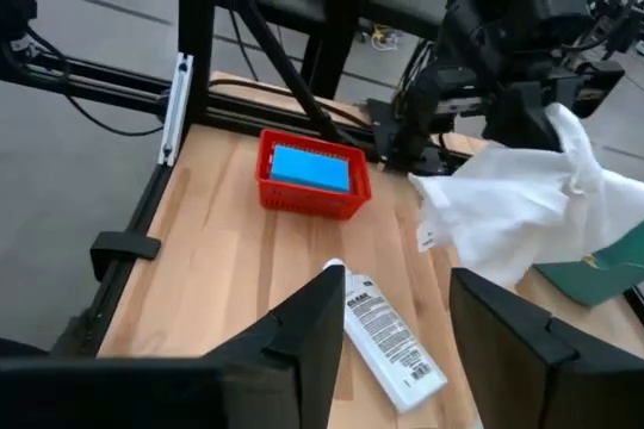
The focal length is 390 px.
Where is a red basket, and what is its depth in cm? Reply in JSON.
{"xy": [307, 200], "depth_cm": 51.3}
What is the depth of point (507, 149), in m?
0.31
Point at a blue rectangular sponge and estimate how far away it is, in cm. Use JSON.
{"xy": [307, 168], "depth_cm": 51.5}
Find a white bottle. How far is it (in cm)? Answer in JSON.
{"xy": [407, 373], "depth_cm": 37.9}
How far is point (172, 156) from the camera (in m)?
0.52
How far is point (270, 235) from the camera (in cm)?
49.2
